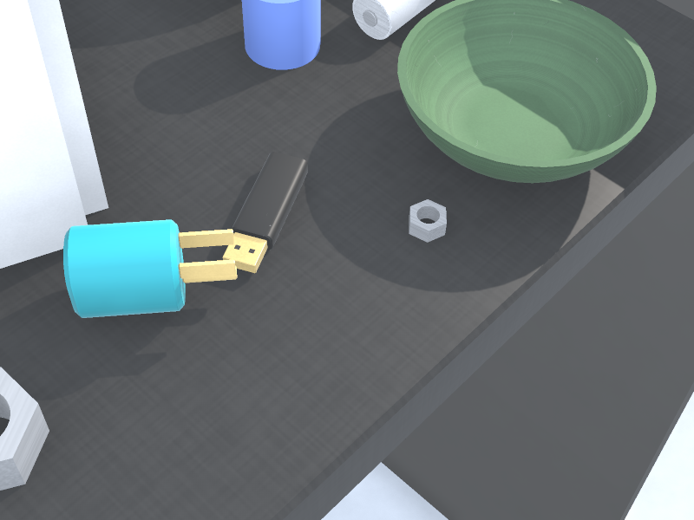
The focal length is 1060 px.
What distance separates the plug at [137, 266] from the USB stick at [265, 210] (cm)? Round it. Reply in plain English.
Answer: A string stretched from the plug at [137, 266] to the USB stick at [265, 210] would measure 6 cm.
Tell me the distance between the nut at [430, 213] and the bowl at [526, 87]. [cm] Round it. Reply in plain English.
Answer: Taking depth into account, the nut at [430, 213] and the bowl at [526, 87] are 8 cm apart.
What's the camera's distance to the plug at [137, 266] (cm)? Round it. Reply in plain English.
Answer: Along the camera's viewing axis, the plug at [137, 266] is 33 cm out.
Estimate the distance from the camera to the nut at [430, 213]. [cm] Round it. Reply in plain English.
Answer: In this image, the depth of the nut at [430, 213] is roughly 38 cm.
